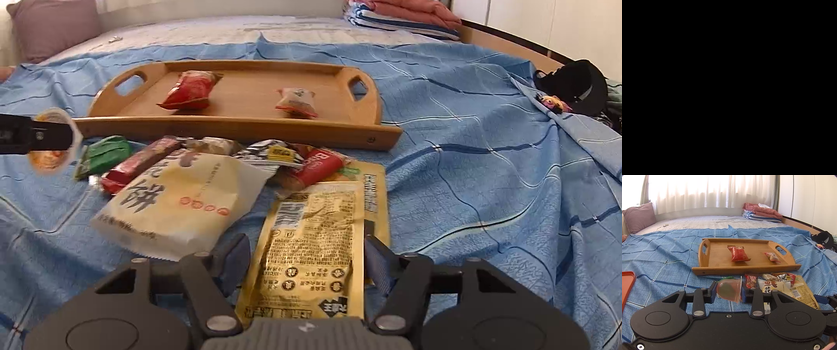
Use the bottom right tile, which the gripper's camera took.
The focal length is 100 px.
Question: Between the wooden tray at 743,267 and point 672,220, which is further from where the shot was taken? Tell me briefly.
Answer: Farther: point 672,220

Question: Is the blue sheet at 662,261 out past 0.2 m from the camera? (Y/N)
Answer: Y

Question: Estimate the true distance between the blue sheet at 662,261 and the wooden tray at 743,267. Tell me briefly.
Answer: Around 0.29 m.

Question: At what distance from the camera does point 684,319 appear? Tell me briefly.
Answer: The camera is 0.05 m from point 684,319.

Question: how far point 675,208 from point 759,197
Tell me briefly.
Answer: Roughly 1.47 m in a straight line.

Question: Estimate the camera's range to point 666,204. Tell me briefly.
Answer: Looks like 1.23 m.

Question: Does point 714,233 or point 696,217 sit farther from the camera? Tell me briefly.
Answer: My answer is point 696,217.

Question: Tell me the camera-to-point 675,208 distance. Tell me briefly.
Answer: 1.31 m from the camera.

